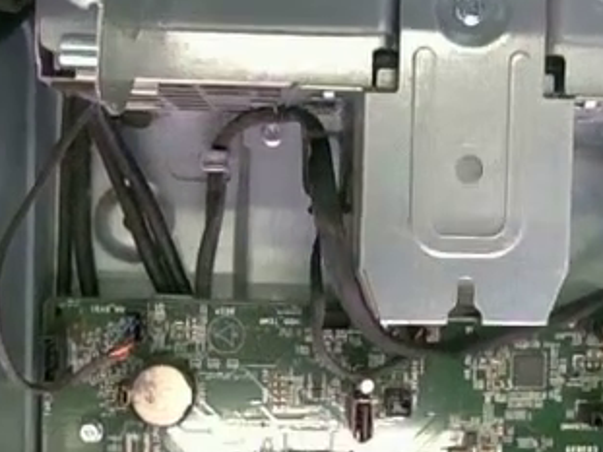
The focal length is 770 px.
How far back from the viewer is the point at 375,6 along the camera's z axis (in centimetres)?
17.0

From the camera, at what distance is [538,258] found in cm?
17.5

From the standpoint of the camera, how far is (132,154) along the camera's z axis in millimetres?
268

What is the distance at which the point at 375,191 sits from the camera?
17.2 cm

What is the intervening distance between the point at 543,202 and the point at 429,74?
1.54 inches

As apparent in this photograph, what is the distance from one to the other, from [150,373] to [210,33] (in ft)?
0.408

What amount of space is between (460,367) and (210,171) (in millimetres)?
108

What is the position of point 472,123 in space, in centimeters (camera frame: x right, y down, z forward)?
(3.9, -2.3, 17.2)

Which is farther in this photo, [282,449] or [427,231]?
[282,449]

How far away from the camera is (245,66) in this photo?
0.172m

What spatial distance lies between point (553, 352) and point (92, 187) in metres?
0.169

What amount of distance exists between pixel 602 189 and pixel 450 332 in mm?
76

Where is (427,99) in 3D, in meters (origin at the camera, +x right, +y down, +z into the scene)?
(0.028, -0.028, 0.171)

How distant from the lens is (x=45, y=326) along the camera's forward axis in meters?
0.254

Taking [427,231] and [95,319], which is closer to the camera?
[427,231]

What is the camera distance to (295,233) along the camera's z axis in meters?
0.269

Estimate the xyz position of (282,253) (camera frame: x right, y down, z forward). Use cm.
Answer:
(-0.7, 0.9, 27.0)

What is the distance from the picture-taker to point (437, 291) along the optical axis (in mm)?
175

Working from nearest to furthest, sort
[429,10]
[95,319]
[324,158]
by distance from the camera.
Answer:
[429,10]
[324,158]
[95,319]

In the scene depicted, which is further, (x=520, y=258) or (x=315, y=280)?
(x=315, y=280)

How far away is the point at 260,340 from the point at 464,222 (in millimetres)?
106

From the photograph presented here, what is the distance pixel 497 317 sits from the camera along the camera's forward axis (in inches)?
6.90

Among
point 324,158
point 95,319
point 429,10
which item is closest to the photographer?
point 429,10
